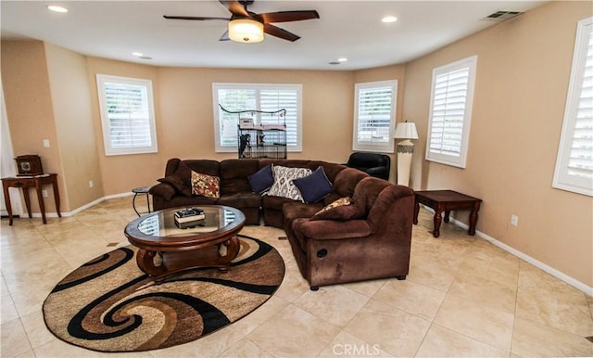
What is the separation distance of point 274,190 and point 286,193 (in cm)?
22

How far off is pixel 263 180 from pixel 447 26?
10.1 ft

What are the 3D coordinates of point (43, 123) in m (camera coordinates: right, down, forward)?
(-3.78, -0.82, 4.17)

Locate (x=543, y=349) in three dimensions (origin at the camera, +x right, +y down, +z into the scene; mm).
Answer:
(1596, 1099, 1805)

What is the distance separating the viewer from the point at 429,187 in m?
4.75

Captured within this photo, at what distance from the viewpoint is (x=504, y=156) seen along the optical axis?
3250mm

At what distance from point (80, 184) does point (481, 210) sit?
6168 millimetres

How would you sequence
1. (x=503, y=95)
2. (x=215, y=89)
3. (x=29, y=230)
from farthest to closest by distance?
1. (x=215, y=89)
2. (x=29, y=230)
3. (x=503, y=95)

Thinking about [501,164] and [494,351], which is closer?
[494,351]

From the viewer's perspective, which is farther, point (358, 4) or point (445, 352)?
point (358, 4)

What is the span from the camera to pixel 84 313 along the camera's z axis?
2.16 metres

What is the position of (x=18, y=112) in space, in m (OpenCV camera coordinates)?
(-4.08, -0.97, 4.09)

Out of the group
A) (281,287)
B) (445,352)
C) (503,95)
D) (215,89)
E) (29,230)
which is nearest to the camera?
(445,352)

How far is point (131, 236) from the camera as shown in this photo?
243 cm

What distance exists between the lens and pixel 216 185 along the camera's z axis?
417 cm

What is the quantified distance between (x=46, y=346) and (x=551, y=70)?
4692 millimetres

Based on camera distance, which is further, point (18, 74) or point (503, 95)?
point (18, 74)

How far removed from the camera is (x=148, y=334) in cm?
193

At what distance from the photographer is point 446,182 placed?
429 centimetres

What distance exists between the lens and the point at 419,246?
335 cm

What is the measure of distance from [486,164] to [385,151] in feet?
7.85

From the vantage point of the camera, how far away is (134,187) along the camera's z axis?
18.7ft

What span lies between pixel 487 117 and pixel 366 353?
10.4ft
